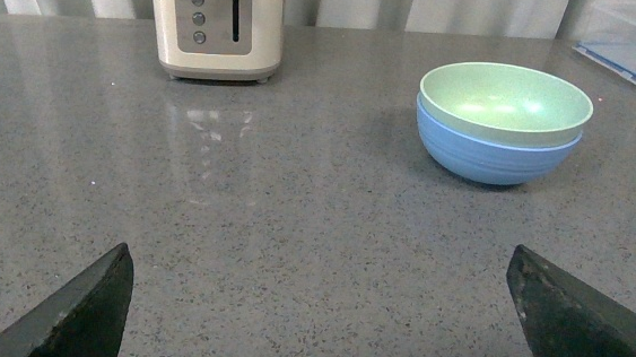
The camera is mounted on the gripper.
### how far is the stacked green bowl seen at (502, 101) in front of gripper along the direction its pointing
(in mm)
337

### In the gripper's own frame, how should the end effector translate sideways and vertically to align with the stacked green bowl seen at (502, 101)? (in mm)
216 right / 96 down

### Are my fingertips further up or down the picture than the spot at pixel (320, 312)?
up

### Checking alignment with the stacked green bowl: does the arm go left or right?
right

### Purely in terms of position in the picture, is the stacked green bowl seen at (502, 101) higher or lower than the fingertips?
higher

